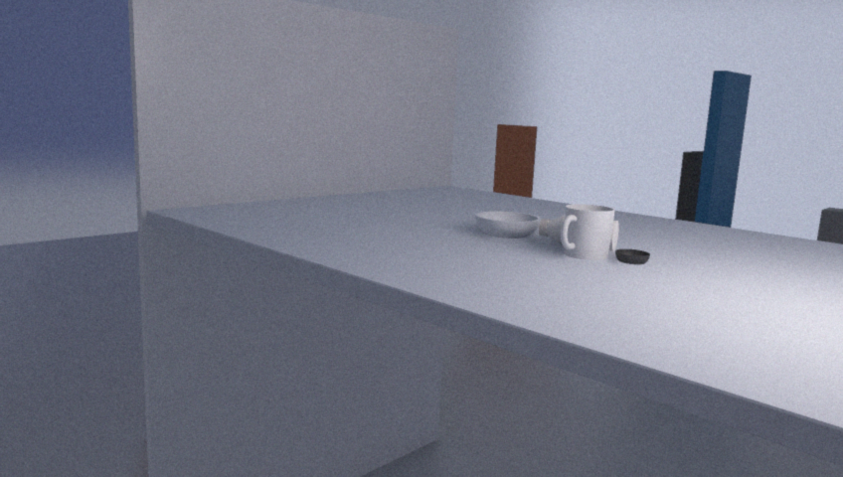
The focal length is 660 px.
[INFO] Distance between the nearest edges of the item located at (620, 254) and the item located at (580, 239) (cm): 1
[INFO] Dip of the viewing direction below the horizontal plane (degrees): 11
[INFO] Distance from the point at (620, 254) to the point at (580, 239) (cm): 7
